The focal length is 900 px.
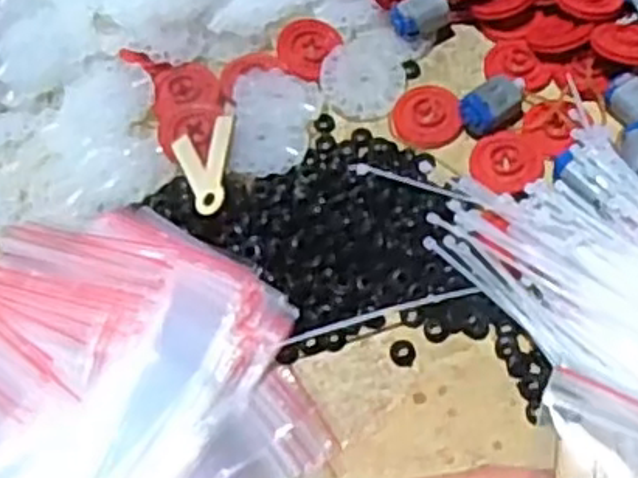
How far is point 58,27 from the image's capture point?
1.439 feet

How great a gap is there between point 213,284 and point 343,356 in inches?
2.30

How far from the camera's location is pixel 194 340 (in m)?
0.36

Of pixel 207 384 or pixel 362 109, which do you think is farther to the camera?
pixel 362 109

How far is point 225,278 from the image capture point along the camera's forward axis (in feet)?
1.18

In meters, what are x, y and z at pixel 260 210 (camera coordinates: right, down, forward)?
(-0.024, -0.012, 0.385)

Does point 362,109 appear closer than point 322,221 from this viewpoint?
No

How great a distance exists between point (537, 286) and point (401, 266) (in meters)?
0.06

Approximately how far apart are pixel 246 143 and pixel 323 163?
35 mm

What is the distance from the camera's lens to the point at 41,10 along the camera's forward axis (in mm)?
443

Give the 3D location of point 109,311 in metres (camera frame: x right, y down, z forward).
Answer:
(-0.080, 0.028, 0.363)

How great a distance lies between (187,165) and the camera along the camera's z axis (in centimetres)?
40.1

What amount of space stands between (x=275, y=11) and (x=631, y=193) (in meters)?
0.19

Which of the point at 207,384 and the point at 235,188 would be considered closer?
the point at 207,384

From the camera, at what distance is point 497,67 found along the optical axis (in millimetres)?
425

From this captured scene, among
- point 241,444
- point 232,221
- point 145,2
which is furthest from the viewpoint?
point 145,2

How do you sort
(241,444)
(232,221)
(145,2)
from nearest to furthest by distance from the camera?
1. (241,444)
2. (232,221)
3. (145,2)

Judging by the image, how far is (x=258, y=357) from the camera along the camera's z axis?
0.36 metres

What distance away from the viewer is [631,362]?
1.070ft

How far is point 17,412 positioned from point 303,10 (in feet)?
0.73

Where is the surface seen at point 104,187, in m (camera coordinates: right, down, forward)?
(-0.093, -0.023, 0.408)

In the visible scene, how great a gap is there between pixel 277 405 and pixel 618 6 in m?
0.24

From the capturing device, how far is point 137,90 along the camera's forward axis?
43.0 cm
